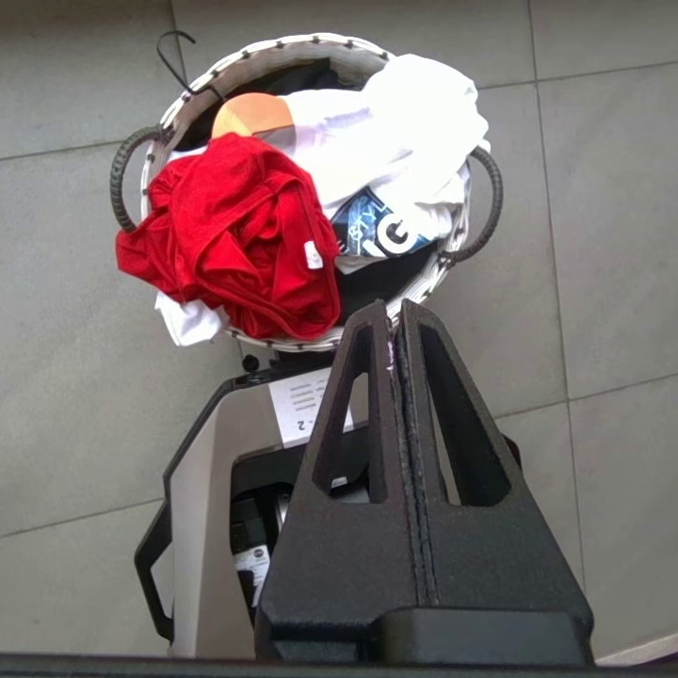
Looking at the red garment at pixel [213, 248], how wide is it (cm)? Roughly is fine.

23 cm

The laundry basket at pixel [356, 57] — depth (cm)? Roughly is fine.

71 cm

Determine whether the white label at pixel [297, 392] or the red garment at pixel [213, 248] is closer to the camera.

the red garment

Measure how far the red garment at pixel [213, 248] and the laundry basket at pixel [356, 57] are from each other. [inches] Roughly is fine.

11 in

